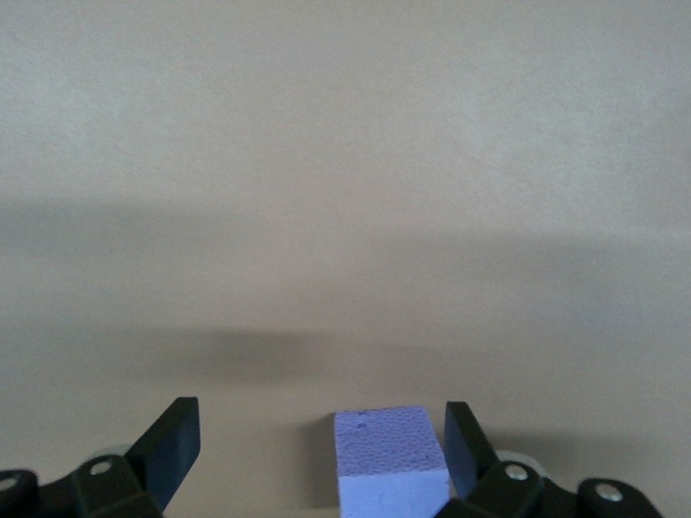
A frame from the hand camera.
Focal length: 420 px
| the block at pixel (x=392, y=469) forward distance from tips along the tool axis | 2in |
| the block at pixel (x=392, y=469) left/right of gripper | right |
